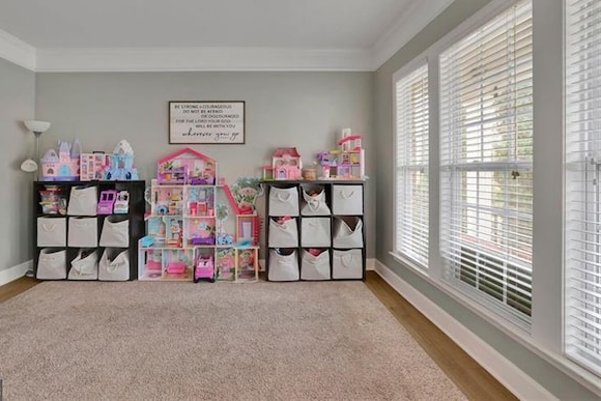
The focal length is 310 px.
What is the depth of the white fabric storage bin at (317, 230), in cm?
307.4
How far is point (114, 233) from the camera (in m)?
3.08
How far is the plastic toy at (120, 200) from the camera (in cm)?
311.7
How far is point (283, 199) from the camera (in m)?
3.07
